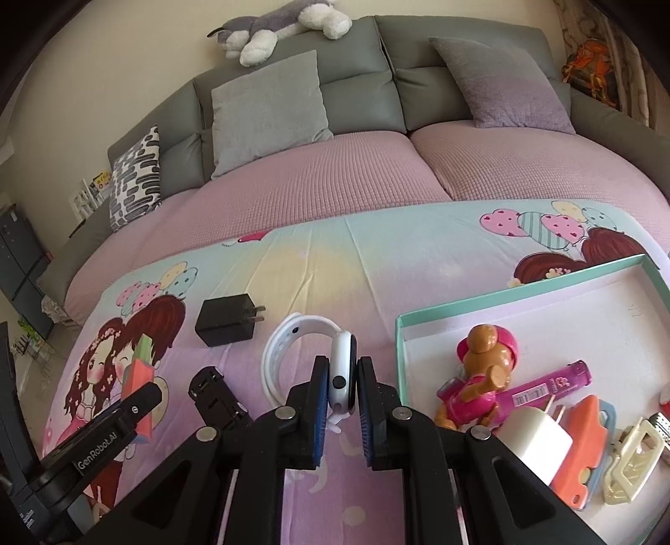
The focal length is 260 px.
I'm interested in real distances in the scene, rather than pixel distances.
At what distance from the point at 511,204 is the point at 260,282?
0.33 meters

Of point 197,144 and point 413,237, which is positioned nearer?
point 413,237

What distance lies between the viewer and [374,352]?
0.616 ft

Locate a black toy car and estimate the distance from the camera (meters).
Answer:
[217,393], 0.173 meters

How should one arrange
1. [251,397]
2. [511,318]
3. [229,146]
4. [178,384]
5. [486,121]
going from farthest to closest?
[229,146] → [486,121] → [178,384] → [251,397] → [511,318]

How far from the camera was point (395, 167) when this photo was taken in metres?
0.43

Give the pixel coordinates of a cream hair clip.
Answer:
(632, 460)

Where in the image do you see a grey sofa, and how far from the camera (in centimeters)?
[356,83], 64.8 centimeters

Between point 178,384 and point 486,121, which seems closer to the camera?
point 178,384

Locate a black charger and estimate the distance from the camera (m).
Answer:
(228, 319), 0.216 m

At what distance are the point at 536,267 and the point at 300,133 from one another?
69.2 centimetres

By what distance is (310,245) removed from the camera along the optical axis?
29.8cm

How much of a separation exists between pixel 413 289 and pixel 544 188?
0.34m

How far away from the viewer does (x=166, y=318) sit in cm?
27.5

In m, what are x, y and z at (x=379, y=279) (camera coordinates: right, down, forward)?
(0.036, -0.015, 0.233)

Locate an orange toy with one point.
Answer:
(587, 440)

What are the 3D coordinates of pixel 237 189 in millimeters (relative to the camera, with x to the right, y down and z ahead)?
(-244, -253, 541)

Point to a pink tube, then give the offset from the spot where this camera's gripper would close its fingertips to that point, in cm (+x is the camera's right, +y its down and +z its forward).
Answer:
(544, 386), offset (12.9, 2.0, -1.2)

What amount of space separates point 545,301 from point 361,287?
162 mm

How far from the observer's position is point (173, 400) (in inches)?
7.81

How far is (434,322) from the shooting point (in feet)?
0.56

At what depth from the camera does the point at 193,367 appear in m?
0.22

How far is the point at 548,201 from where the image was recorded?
253 mm
